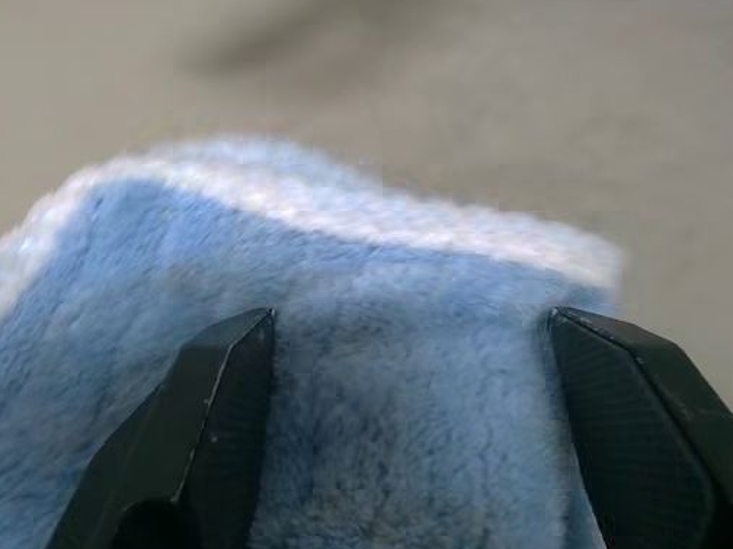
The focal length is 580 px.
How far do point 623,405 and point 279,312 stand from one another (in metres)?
0.059

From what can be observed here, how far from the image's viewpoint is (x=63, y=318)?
0.328 ft

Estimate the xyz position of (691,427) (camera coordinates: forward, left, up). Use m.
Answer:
(0.065, -0.037, -0.018)

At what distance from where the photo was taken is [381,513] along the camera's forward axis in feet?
0.267

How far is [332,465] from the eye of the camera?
3.42 inches

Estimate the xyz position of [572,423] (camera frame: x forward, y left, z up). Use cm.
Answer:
(8.7, -3.1, -2.3)

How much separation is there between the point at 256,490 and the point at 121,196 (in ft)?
0.221

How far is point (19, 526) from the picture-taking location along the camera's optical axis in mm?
79

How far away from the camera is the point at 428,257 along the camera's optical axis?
0.103 meters

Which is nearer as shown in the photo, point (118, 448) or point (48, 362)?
point (118, 448)

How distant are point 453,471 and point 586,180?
0.106m

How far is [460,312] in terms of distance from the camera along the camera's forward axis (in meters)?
0.100

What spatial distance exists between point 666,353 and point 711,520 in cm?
2.3

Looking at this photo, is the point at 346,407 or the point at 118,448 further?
the point at 346,407

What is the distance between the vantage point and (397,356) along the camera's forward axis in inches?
3.83

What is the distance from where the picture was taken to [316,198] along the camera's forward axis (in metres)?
0.117

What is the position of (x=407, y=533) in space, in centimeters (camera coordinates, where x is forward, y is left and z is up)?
(7.9, -0.6, -3.6)

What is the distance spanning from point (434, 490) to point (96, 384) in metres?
0.058

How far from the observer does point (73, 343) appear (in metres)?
0.098
